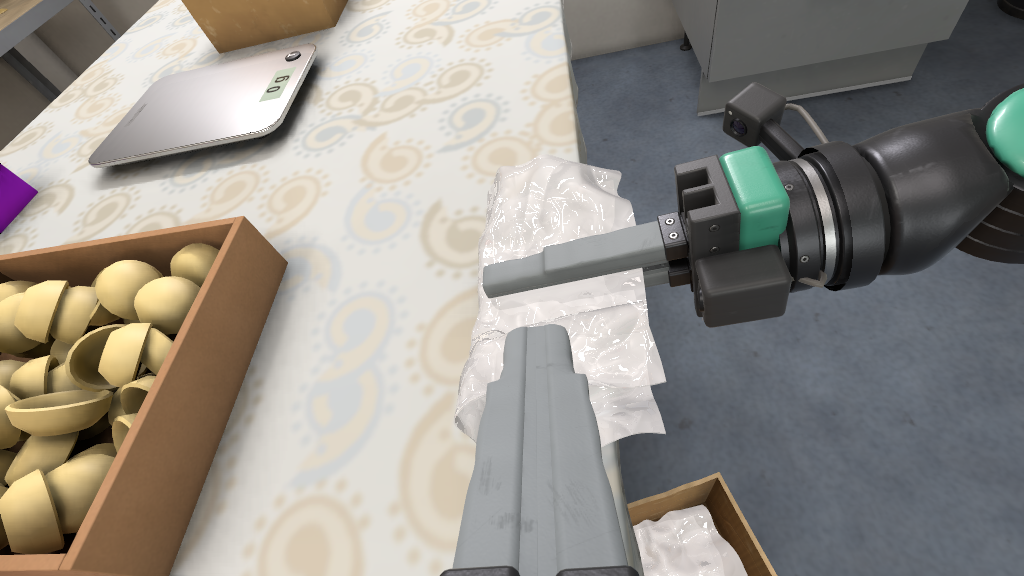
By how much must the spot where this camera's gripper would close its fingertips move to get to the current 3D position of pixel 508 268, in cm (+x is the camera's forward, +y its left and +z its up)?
(9.1, 1.1, 3.2)

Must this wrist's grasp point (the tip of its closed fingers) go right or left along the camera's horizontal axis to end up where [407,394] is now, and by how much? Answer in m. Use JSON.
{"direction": "left", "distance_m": 0.068}

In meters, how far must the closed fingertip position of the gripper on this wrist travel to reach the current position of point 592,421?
0.06

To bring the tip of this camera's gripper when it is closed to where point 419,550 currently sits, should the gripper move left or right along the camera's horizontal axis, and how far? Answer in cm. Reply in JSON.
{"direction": "left", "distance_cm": 5.1}

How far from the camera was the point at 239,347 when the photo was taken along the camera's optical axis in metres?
0.29

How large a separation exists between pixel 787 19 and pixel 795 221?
1314 millimetres

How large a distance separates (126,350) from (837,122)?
165.3 centimetres

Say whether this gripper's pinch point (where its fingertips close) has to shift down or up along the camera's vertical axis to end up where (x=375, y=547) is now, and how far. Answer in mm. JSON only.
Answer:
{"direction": "down", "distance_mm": 99}

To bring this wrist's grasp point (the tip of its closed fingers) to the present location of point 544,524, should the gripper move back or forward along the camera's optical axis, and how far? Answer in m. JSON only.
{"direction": "back", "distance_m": 0.087}

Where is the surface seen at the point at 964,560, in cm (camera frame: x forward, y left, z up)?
(72.6, -70.7, -42.6)

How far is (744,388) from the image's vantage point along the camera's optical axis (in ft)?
3.12

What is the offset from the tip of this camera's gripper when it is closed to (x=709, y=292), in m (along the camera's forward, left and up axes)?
(0.039, -0.078, 0.019)

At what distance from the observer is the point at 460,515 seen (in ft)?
0.71

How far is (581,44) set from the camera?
1.78 meters

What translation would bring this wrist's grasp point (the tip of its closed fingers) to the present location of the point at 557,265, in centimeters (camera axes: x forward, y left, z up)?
(7.7, -1.4, 3.3)

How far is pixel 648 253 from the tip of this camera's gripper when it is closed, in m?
0.10

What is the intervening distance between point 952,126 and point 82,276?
1.744ft

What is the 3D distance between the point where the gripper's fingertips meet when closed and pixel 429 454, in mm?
107

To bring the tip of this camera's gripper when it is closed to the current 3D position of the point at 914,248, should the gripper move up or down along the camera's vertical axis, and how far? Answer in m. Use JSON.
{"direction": "up", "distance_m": 0.038}

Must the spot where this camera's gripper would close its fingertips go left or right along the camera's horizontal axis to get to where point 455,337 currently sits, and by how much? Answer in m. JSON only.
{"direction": "left", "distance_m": 0.043}
